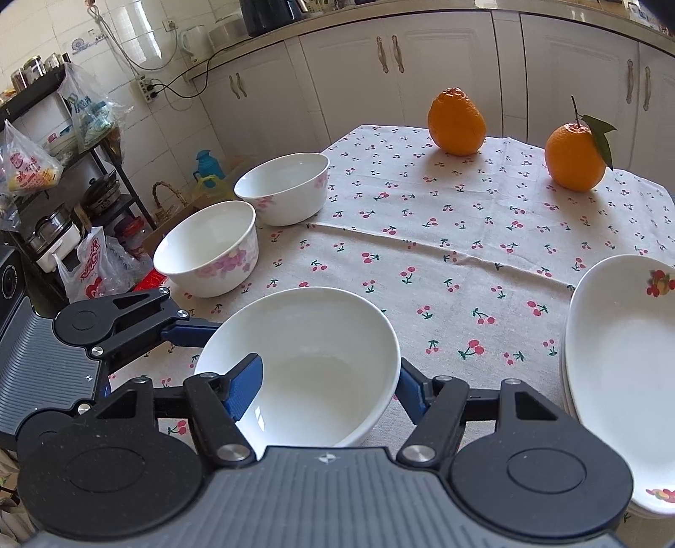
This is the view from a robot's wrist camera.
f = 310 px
Where along the depth axis is the spot at (514, 101), counting from the camera in centimeters?

72.9 centimetres

Which is more close to camera, the spot at (182, 163) or the spot at (347, 221)?

the spot at (347, 221)

Say whether the spot at (354, 101) sits closer to the lens than the spot at (235, 261) does.

nope

At what distance from the camera does the spot at (94, 197) appear in centimeters?

112.0 centimetres

What's the distance from my viewpoint to the spot at (187, 56) in centimeters?

130.2 centimetres

